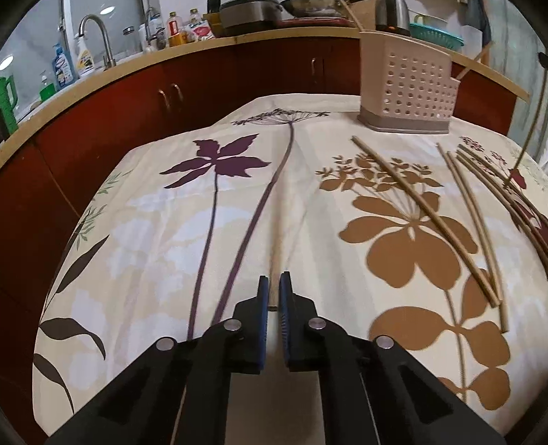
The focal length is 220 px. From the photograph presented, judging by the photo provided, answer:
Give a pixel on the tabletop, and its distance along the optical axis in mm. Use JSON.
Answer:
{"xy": [147, 237], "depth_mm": 171}

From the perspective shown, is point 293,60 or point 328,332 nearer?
point 328,332

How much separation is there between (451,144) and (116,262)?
0.465 metres

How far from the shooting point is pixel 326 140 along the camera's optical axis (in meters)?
0.253

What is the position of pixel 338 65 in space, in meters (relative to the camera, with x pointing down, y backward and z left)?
(-0.540, -0.579, -0.219)

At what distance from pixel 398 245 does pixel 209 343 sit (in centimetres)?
13.9

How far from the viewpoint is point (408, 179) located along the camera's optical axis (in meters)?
0.191

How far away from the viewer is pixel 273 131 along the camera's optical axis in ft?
0.925

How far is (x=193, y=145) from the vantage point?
0.286 m

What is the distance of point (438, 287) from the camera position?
4.44 inches

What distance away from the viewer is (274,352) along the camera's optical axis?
0.103 m

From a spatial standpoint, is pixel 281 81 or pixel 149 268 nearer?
pixel 149 268

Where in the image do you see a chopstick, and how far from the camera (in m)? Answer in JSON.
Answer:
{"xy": [276, 252], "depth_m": 0.149}

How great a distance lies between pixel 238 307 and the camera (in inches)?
3.63

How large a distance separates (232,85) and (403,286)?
90.9 centimetres

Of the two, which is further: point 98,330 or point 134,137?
point 134,137

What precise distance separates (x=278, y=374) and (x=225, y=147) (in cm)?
25.6

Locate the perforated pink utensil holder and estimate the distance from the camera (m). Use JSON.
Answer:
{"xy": [410, 92], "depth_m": 0.221}

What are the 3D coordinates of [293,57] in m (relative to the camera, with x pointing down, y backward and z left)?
(-0.607, -0.629, -0.070)

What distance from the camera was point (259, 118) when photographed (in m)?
0.332
